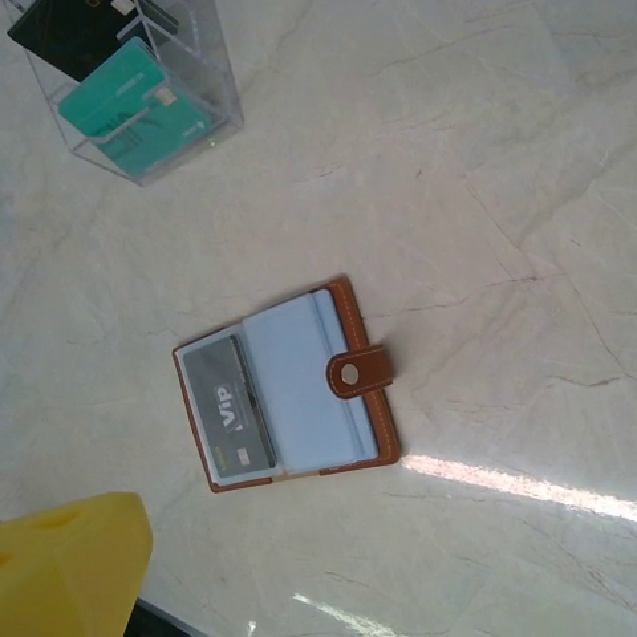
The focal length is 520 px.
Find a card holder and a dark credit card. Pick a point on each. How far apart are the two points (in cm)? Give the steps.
Card holder: pixel (308, 365), depth ≈ 29.2 cm
Dark credit card: pixel (216, 372), depth ≈ 33.2 cm
Difference across the image ≈ 6.6 cm
Depth difference = 33.2 − 29.2 = 4.0 cm
Straight-line distance = √(difference across the image² + depth difference²) = √(6.6² + 4.0²) = 7.7 cm
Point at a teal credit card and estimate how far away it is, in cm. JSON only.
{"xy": [129, 98], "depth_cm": 29.6}
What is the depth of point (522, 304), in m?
0.237
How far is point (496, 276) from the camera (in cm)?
24.1
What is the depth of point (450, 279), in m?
0.253
